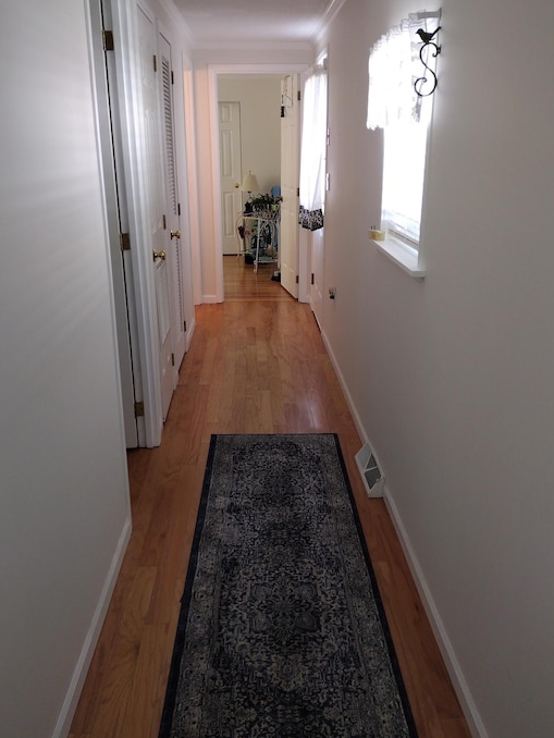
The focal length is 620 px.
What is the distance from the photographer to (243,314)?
5.91 m

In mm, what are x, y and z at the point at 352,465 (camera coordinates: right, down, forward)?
(373, 479, 3101)

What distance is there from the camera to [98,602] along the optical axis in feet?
6.53

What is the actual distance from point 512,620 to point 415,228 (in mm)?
1491

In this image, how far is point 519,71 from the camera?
132 cm

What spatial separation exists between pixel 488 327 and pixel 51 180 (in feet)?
3.68

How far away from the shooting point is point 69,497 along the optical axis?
1679mm

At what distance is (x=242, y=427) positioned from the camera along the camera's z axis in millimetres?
3520

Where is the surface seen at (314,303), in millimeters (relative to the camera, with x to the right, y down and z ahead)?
(343, -611, 5811)

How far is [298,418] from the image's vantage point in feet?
11.9

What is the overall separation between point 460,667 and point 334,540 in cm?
82

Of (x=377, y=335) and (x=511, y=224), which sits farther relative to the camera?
(x=377, y=335)

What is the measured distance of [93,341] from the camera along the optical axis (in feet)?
6.36

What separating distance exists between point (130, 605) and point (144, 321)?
1.41 metres

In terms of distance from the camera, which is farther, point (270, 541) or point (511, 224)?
point (270, 541)

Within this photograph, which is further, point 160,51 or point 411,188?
point 160,51

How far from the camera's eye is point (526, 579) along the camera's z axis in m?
1.30

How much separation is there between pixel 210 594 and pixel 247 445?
1190 millimetres

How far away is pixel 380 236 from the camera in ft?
9.01

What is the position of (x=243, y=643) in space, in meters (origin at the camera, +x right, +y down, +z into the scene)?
(-0.11, 0.86, 1.95)

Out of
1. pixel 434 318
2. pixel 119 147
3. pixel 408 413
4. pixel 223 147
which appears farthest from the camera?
pixel 223 147

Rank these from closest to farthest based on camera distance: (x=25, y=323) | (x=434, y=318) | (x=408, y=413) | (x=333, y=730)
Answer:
(x=25, y=323) < (x=333, y=730) < (x=434, y=318) < (x=408, y=413)

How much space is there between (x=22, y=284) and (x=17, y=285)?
0.03 m
